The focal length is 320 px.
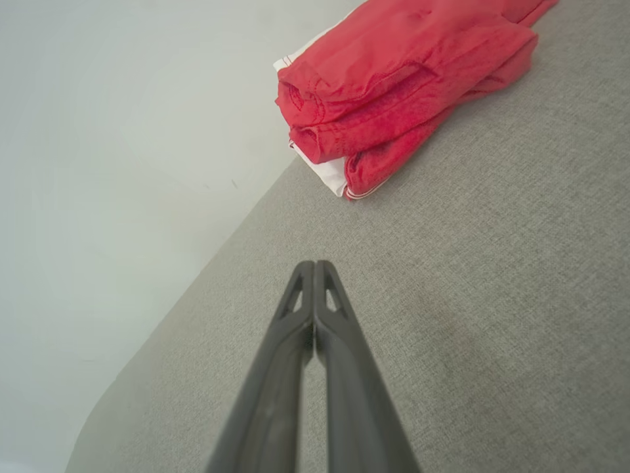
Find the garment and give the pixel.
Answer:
[395, 85]

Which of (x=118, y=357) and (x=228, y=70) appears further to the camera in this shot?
(x=118, y=357)

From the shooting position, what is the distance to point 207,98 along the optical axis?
458mm

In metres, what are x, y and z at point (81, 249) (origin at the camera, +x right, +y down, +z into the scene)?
(-0.394, 0.022, 0.548)

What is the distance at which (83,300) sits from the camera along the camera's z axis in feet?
1.985

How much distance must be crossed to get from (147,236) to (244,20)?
0.372 m

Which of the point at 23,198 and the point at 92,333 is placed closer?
the point at 23,198

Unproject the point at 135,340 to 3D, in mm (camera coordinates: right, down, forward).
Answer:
(-378, 220, 683)

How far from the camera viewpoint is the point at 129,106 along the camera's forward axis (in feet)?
1.456

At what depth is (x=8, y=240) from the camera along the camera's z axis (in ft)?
1.687

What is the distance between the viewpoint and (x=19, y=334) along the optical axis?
0.620 meters

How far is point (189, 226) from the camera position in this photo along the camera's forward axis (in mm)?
565

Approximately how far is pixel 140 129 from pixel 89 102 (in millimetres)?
67

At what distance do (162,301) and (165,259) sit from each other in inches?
4.17

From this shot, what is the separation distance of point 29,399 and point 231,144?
0.766 m

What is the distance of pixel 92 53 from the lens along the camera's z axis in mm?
403

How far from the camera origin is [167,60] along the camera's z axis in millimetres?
423
